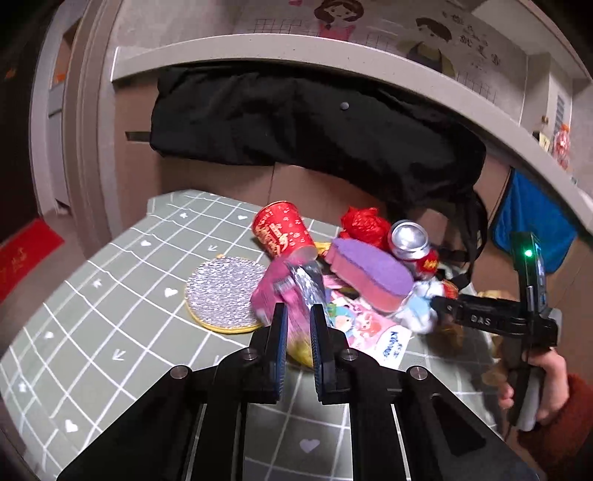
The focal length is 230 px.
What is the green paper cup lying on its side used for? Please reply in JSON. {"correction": "The paper cup lying on its side is red, not green.", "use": "Paper cups are usually used for holding drinks."}
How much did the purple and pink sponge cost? I can't tell its price from a photo.
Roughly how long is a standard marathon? About 42 kilometres.
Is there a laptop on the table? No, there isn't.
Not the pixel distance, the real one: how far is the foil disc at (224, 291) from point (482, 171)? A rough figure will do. About 47 centimetres
